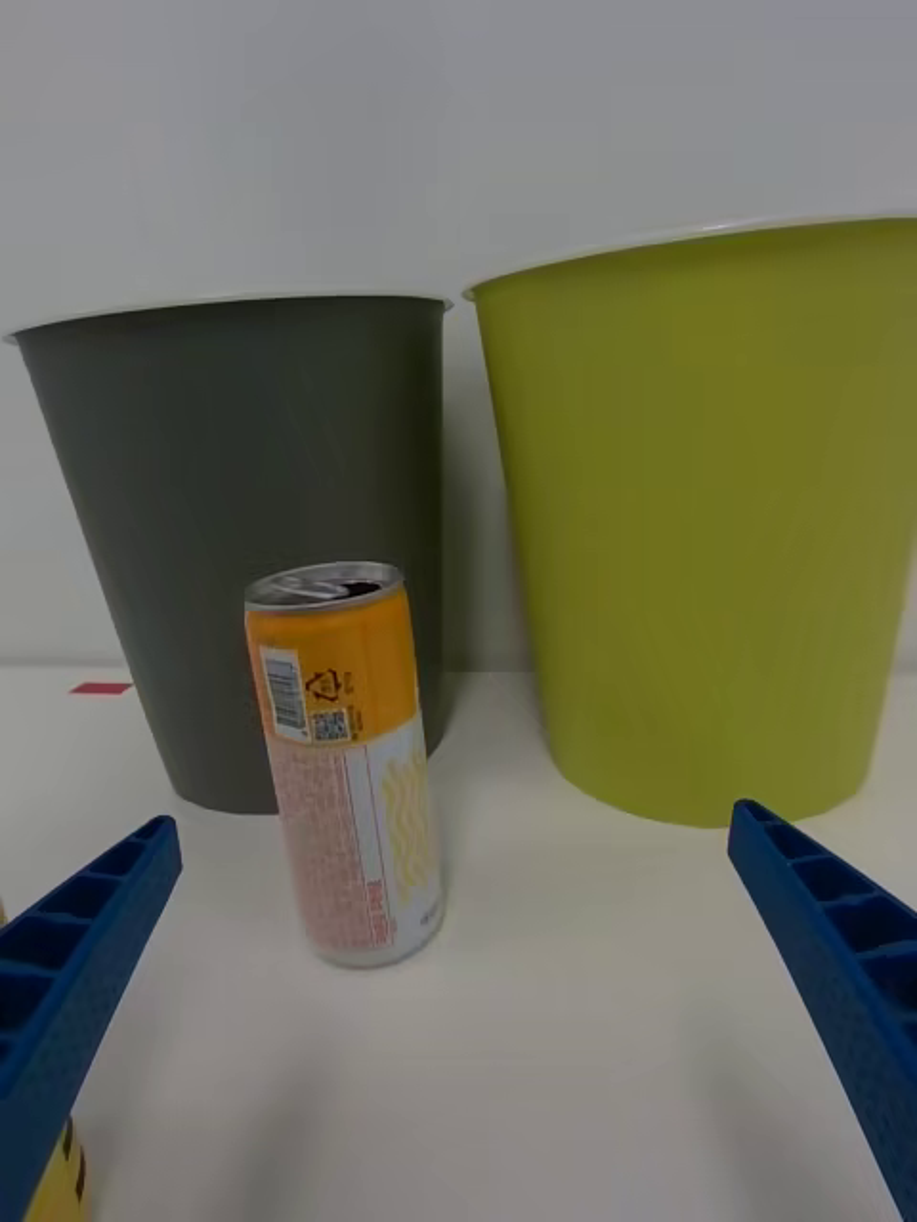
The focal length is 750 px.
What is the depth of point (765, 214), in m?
0.394
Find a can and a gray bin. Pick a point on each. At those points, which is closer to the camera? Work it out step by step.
Can: pixel (335, 676), depth ≈ 22.4 cm
Gray bin: pixel (180, 461), depth ≈ 29.4 cm
Depths: 22.4 < 29.4
Closer: can
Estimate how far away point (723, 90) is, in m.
0.379
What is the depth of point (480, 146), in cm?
41.3
